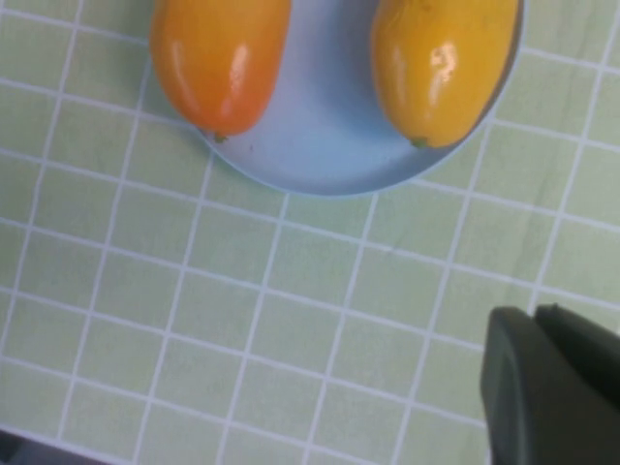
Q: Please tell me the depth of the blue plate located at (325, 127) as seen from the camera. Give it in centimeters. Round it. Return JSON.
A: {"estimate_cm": 34}
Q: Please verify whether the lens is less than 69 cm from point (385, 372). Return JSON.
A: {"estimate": true}
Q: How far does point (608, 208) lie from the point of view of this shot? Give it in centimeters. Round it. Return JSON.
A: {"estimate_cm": 32}
